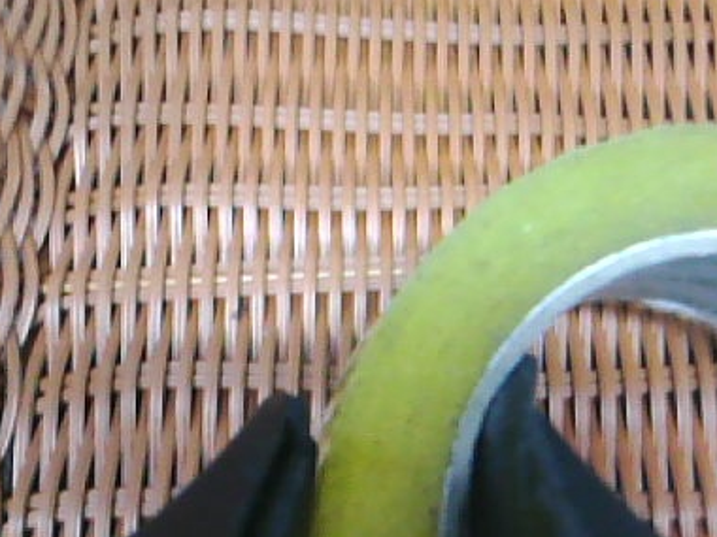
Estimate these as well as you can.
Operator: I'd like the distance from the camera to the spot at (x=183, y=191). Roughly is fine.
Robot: 0.21m.
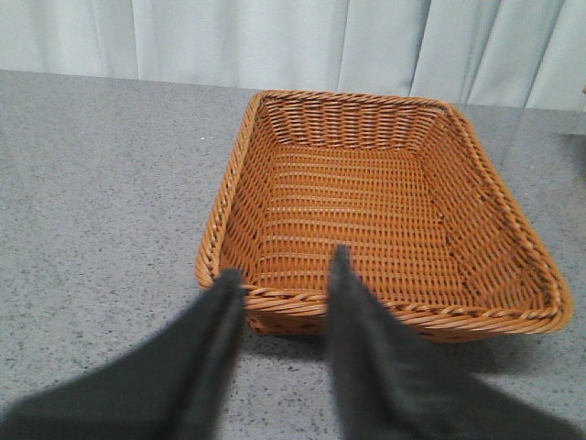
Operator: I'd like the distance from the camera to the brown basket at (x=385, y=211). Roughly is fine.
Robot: 0.44m.
